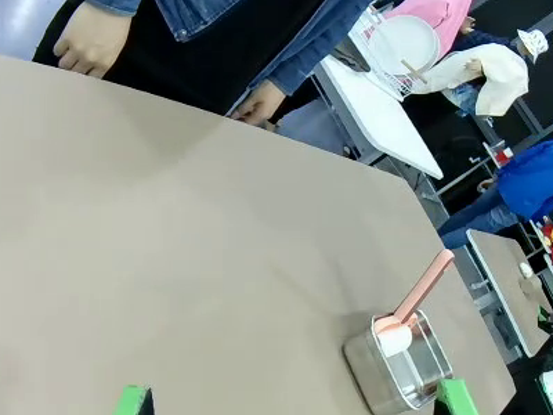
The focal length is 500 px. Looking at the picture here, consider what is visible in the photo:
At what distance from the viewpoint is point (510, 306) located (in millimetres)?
1925

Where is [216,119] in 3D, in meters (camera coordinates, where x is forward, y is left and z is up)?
(0.699, 0.084, 0.124)

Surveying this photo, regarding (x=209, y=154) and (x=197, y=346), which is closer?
(x=197, y=346)

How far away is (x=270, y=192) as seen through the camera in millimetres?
690

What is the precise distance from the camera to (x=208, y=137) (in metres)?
0.657

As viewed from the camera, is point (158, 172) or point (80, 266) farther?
point (158, 172)

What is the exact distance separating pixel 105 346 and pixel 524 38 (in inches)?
139.27

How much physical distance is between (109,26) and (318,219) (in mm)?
405

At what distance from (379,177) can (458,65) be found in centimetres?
244.1

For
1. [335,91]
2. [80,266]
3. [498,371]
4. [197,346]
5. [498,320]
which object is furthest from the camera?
[498,320]

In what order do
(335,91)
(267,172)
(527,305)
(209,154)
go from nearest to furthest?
(209,154) → (267,172) → (335,91) → (527,305)

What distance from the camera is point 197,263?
1.638 feet

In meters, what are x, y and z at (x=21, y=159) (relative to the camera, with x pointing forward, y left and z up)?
(0.405, 0.224, 0.046)

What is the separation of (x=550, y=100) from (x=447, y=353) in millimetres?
4549

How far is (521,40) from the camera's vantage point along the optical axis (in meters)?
3.111

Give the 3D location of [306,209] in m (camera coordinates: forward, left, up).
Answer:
(0.744, -0.044, -0.003)

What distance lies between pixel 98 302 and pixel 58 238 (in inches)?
2.50

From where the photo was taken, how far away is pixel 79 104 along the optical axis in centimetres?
50.4

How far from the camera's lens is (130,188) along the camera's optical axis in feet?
1.605

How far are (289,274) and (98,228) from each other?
25.8 centimetres

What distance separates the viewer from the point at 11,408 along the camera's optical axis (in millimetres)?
279

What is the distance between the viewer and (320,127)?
348.4 centimetres

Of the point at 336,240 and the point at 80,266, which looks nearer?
the point at 80,266
